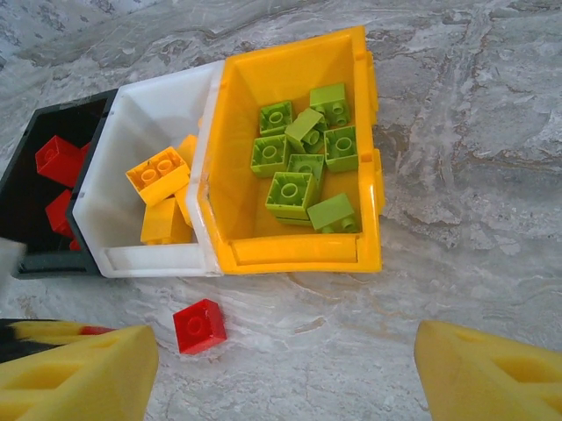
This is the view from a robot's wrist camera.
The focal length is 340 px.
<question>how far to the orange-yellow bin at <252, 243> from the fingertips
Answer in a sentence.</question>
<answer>The orange-yellow bin at <252, 243> lies roughly 15.7 cm from the fingertips.</answer>
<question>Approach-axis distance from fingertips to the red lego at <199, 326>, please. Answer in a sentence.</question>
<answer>For the fingertips to be even with the red lego at <199, 326>, the arm must advance 13.1 cm.</answer>
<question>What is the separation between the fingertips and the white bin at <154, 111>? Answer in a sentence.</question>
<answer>The straight-line distance between the gripper tips and the white bin at <154, 111> is 32.4 cm.</answer>
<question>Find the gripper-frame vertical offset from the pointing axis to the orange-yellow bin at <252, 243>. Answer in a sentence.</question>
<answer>The up/down move of the end effector in its own frame that lines it up with the orange-yellow bin at <252, 243> is 5.5 cm down.</answer>
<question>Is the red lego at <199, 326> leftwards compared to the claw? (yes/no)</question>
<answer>Yes</answer>
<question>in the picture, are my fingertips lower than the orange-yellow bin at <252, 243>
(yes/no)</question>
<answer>Yes.</answer>
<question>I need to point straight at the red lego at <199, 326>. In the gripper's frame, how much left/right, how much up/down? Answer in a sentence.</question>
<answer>The alignment correction needed for the red lego at <199, 326> in the tool frame is 6.4 cm left and 12.1 cm down.</answer>
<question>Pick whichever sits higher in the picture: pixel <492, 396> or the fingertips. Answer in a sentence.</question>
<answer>The fingertips are higher in the picture.</answer>
